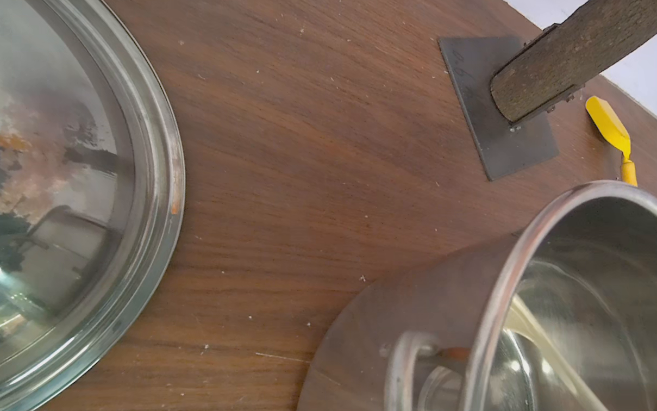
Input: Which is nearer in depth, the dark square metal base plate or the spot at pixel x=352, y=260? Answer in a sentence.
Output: When the dark square metal base plate and the spot at pixel x=352, y=260 are compared by distance to the camera, the closer is the spot at pixel x=352, y=260.
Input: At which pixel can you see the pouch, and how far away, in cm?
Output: I can't tell, because I don't see any pouch.
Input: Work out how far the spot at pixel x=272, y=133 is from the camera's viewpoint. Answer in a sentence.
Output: The camera sees the spot at pixel x=272, y=133 at a depth of 28.9 centimeters.
